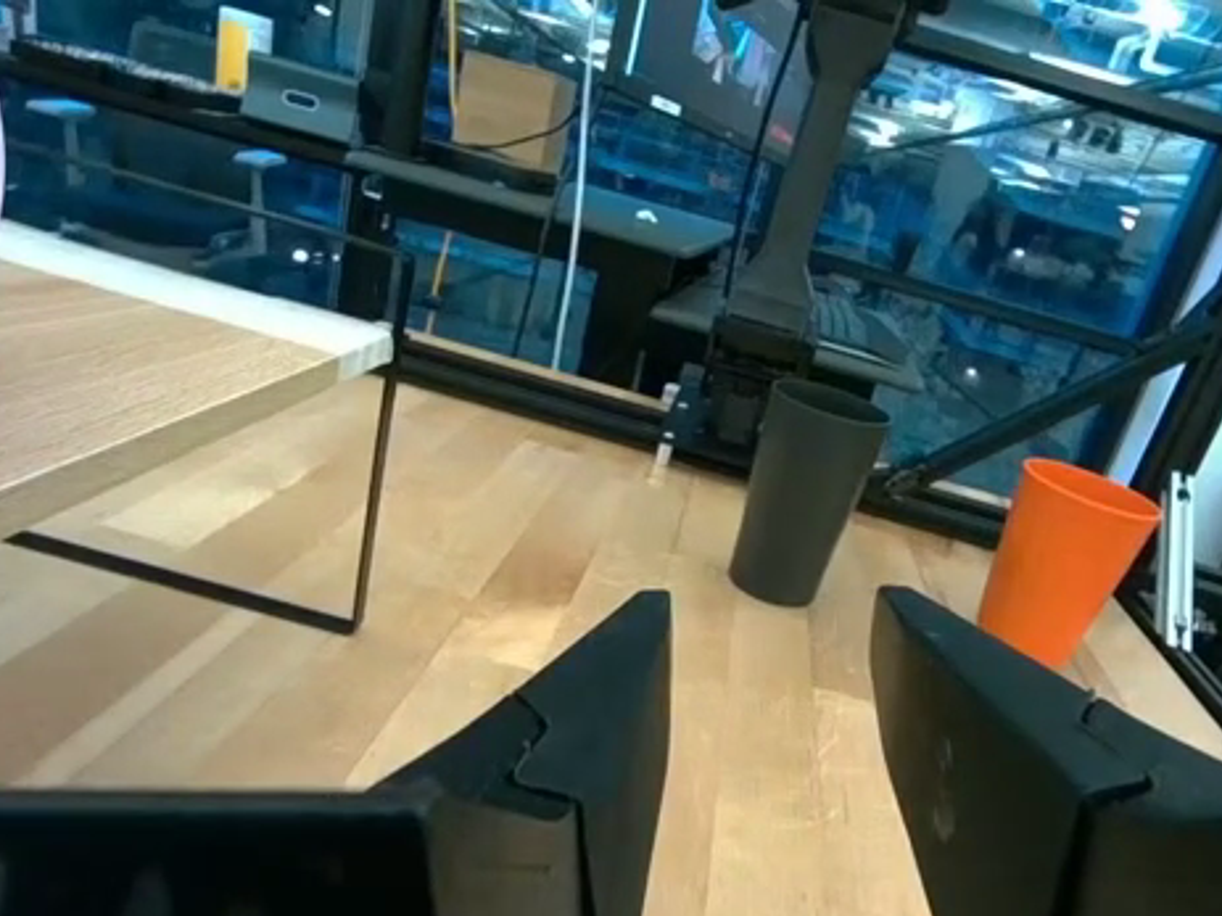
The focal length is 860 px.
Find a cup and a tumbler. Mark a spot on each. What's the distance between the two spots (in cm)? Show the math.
Cup: at (1075, 558), depth: about 52.8 cm
Tumbler: at (801, 489), depth: about 52.7 cm
Offset in the image plane: about 17.6 cm
Depth offset = 52.8 - 52.7 = 0.1 cm
Straight-line distance = sqrt(offset in the image plane^2 + depth offset^2) = sqrt(17.6^2 + 0.1^2) = 17.6 cm
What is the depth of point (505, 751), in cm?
6.6
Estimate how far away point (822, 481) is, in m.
0.523
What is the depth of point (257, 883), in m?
0.036
